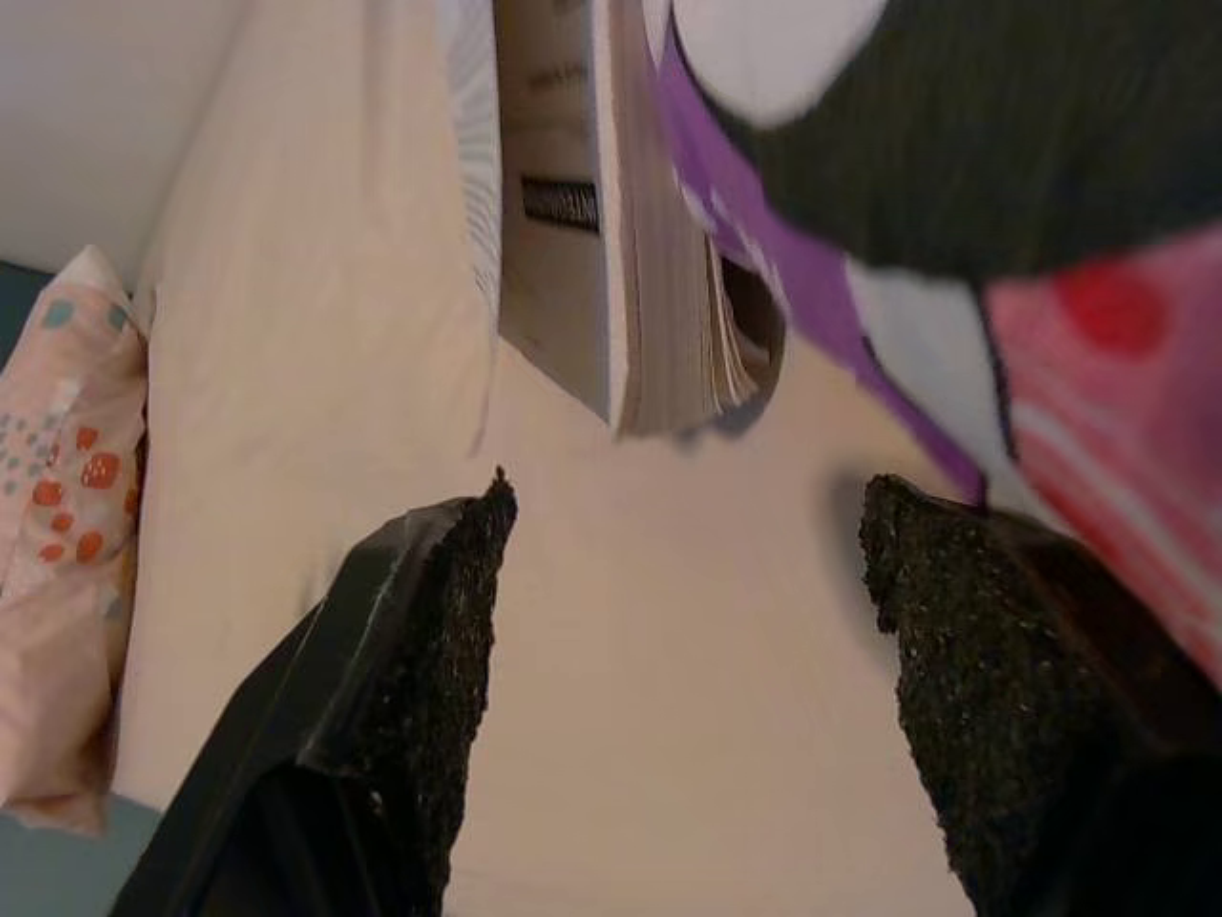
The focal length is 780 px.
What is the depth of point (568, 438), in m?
0.204
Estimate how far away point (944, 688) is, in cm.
8.2
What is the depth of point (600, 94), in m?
0.123
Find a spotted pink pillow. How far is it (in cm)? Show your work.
Pixel: (69, 554)
Opposite edges: (74, 258), (74, 828)
Apparent size = 828 − 258 = 570 px
True size ≈ 65.7 cm
Depth = focal length × true size ÷ apparent size = 780 × 65.7 ÷ 570 = 89.9 cm
